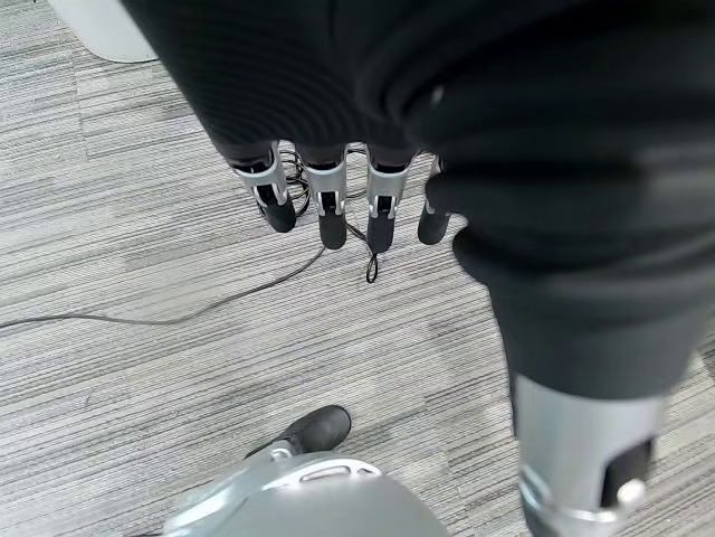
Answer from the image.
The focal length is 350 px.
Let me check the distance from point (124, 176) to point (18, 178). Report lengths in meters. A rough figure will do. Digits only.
0.21

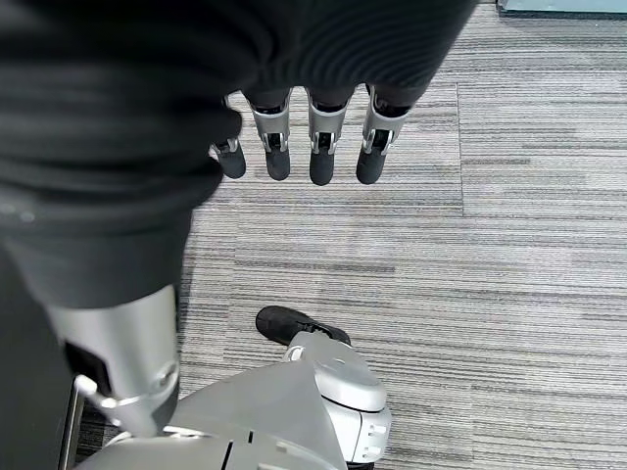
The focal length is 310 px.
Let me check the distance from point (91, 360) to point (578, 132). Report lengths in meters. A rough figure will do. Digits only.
0.83

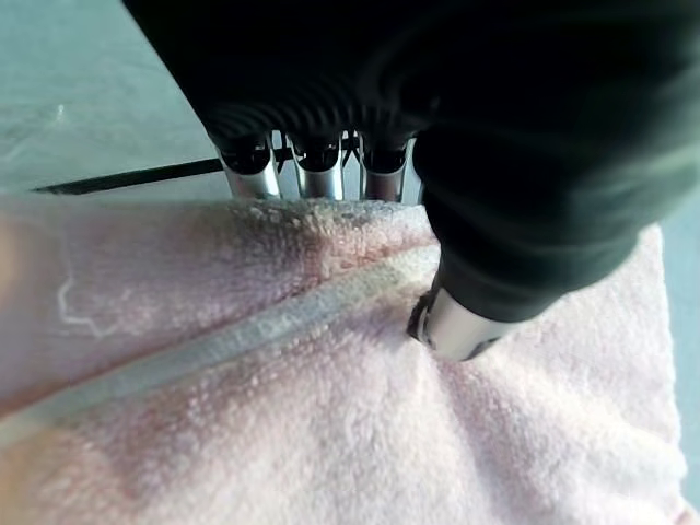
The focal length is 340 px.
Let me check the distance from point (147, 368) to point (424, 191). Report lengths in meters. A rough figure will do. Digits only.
0.12

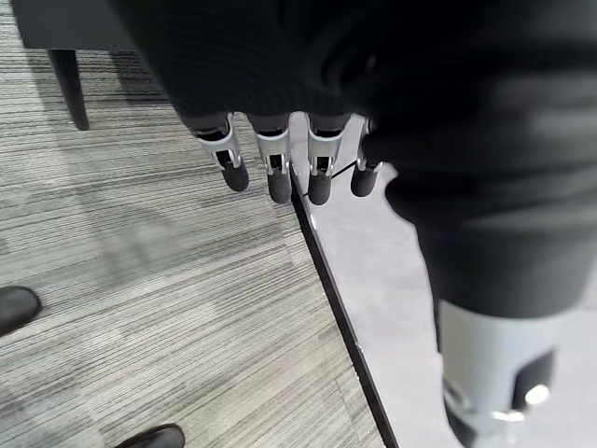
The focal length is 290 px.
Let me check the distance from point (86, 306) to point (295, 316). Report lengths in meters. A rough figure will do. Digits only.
0.43

